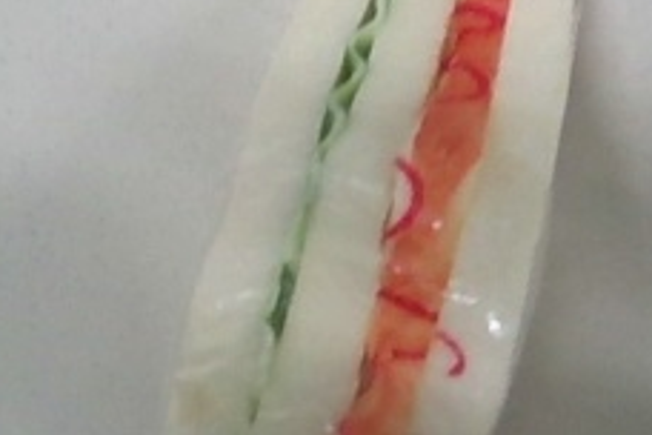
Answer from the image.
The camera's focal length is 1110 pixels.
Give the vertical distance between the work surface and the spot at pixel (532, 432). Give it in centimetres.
around 0.0 cm
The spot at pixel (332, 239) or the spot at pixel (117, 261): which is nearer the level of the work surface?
the spot at pixel (117, 261)
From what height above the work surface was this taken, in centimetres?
around 21.9 cm
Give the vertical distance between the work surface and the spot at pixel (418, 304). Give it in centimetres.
around 8.5 cm
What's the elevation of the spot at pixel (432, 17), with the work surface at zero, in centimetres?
around 5.5 cm
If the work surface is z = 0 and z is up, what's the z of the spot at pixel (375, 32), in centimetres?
around 5.7 cm
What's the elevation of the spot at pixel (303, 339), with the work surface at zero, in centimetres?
around 8.8 cm
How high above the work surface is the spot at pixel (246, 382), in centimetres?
around 8.9 cm
